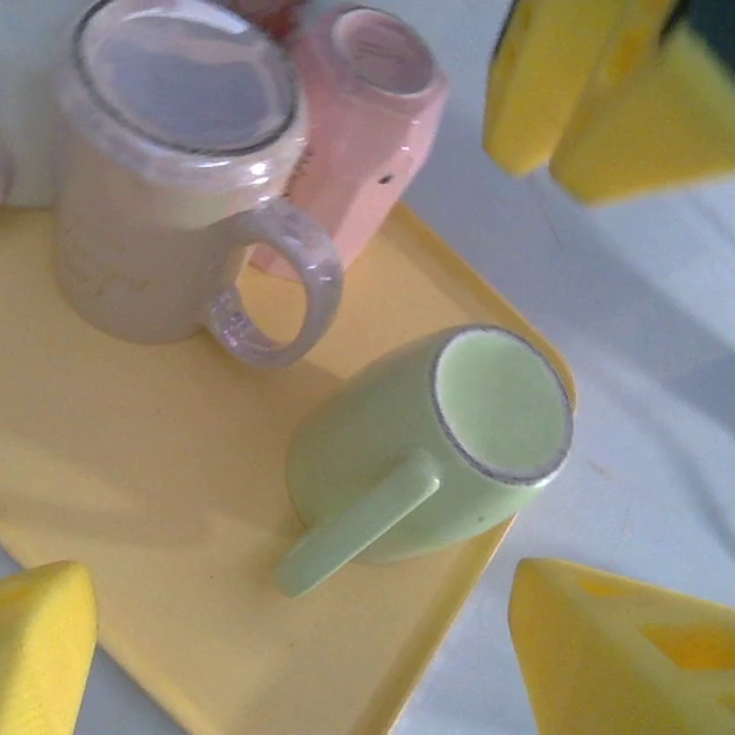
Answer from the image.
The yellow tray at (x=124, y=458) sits 173 millimetres from the gripper's fingertips.
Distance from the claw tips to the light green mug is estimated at 106 millimetres.
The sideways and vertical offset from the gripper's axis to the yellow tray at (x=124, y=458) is 73 millimetres to the left and 71 millimetres down.
